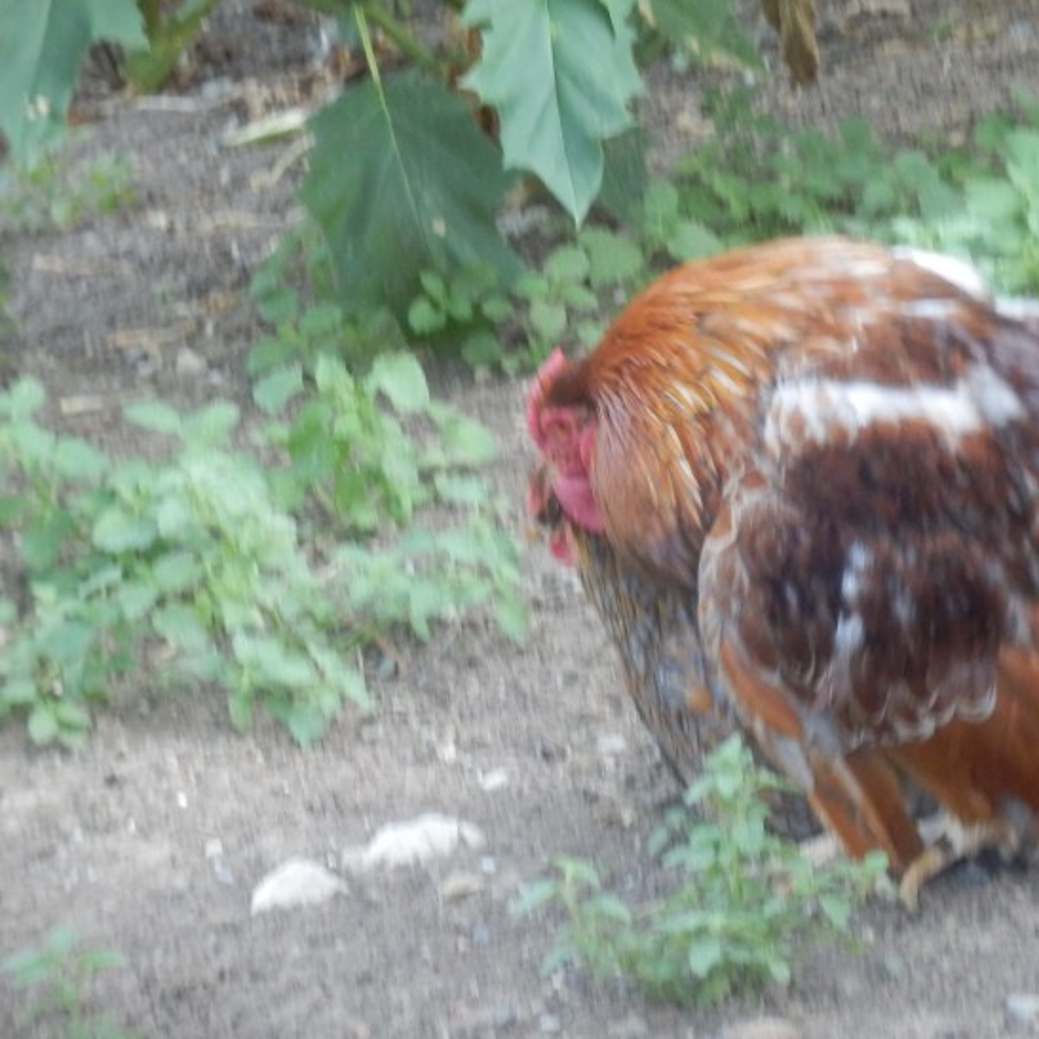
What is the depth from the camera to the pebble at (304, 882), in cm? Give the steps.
Edges: (250, 899), (345, 882)
Real span parallel to the image plane ≈ 4.7 cm
Apparent span = √((345 − 250)² + (899 − 882)²) = 97 px
Focal length ≈ 8680 px
Depth = focal length × real span ÷ apparent span = 8680 × 4.7 ÷ 97 = 420.6 cm
